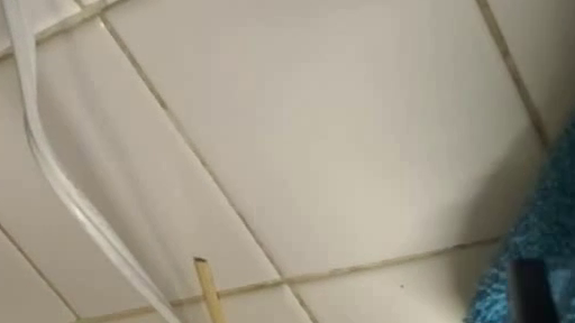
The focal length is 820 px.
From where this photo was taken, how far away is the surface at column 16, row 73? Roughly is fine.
Estimated at 12 in.
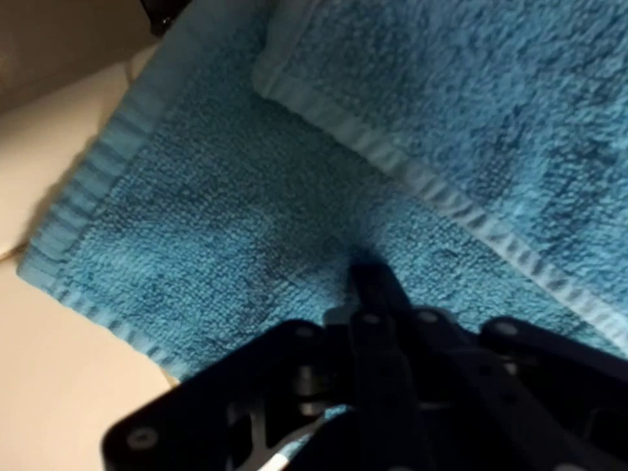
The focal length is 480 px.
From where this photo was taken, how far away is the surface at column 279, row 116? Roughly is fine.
Estimated at 6 in.
